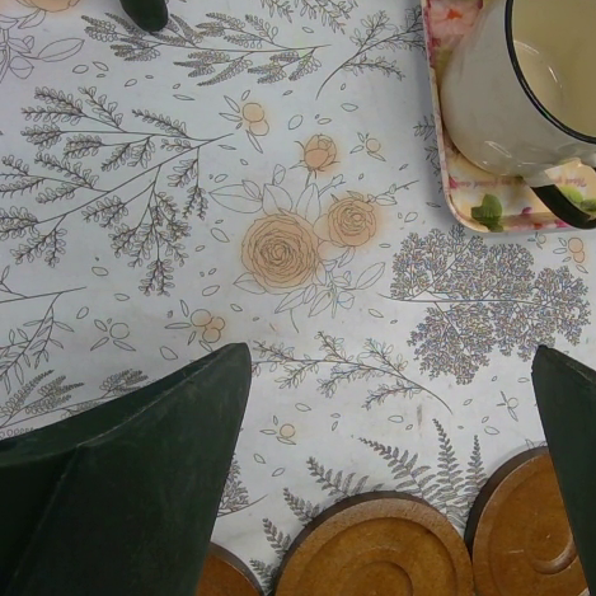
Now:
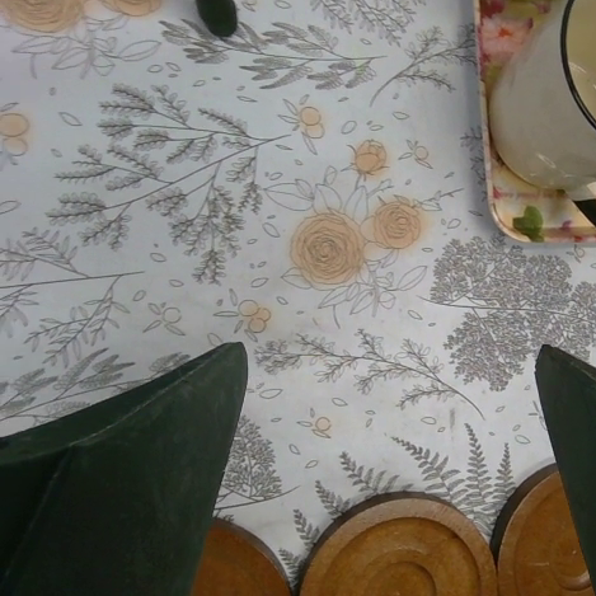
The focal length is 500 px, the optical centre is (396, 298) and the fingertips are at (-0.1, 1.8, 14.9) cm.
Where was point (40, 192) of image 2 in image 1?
out of view
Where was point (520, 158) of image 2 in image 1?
[474, 146]
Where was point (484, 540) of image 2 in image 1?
[458, 533]
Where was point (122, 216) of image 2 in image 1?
[56, 230]
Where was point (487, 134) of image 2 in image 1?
[440, 122]
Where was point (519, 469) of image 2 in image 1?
[489, 460]
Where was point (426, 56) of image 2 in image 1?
[373, 43]
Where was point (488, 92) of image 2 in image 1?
[439, 78]
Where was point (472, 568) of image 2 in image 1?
[447, 562]
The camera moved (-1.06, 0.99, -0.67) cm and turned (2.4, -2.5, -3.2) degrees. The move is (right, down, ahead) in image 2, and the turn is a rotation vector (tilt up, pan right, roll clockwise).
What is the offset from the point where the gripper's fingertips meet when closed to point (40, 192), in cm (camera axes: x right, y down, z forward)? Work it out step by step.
In image 1: out of view, so can't triangulate
Estimated depth ≈ 23.3 cm
Right of the camera ≈ -16.9 cm
Down from the camera ≈ -5.0 cm
Offset = (right, down, depth) - fingertips = (-16.9, -5.0, 23.3) - (-0.1, 1.8, 14.9) = (-16.8, -6.8, 8.4) cm
If I closed now, would that point be between the fingertips? no
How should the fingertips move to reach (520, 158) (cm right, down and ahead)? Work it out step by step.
In image 1: (474, 146)
Lens distortion: small
Without the rotation = (474, 146) rotated by (-2.4, 2.5, 3.2) degrees = (503, 173)
Shift in x = 503 - 520 = -17 px
Pixels from centre = 503 - 396 = 107 px
Depth = (focal length · move right - pixels from centre · move ahead) / shift = (500 · (-1.06) - 107 · (-0.67)) / (-17) = (-530 - (-71.69)) / (-17) = -458.31 / (-17) = 27.0 cm
Right of the camera = (x - centre x) · depth / focal length = (520 - 396) · 27.0 / 500 = 6.7 cm
Down from the camera = (y - centre y) · depth / focal length = (158 - 298) · 27.0 / 500 = -7.6 cm
Offset = (right, down, depth) - fingertips = (6.7, -7.6, 27.0) - (-0.1, 1.8, 14.9) = (6.8, -9.4, 12.1) cm
If I closed now, would that point be between the fingertips? no
